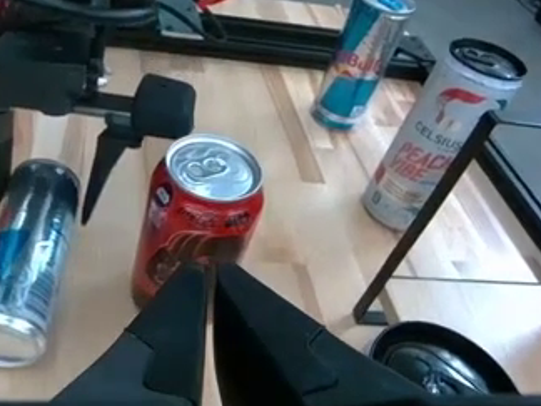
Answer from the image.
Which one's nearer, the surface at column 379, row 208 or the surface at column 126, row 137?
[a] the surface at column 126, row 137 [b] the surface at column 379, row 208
a
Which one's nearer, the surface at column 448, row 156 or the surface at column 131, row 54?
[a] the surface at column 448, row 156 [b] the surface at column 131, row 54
a
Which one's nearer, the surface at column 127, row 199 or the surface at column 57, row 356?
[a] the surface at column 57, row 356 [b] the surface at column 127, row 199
a
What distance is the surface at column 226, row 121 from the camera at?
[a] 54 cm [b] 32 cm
a
